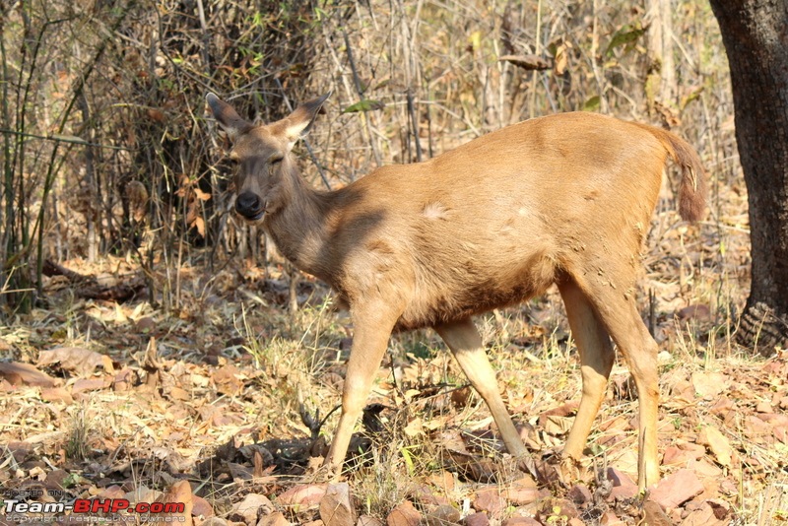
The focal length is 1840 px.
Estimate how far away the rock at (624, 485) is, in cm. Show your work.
Edges: (611, 467), (611, 499)
Actual size ≈ 17.2 cm
Apparent size = 499 - 467 = 32 px
Depth = focal length × actual size / apparent size = 1840 × 17.2 / 32 = 989.0 cm
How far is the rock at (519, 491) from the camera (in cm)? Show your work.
Edges: (506, 499), (536, 485)
Actual size ≈ 17.3 cm
Apparent size = √((536 - 506)² + (499 - 485)²) = 33 px
Depth = focal length × actual size / apparent size = 1840 × 17.3 / 33 = 964.6 cm
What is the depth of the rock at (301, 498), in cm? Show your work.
Edges: (276, 498), (323, 496)
Actual size ≈ 24.6 cm
Apparent size = √((323 - 276)² + (498 - 496)²) = 47 px
Depth = focal length × actual size / apparent size = 1840 × 24.6 / 47 = 963.1 cm
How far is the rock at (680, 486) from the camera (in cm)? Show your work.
Edges: (650, 499), (695, 472)
Actual size ≈ 27.5 cm
Apparent size = √((695 - 650)² + (499 - 472)²) = 52 px
Depth = focal length × actual size / apparent size = 1840 × 27.5 / 52 = 973.1 cm
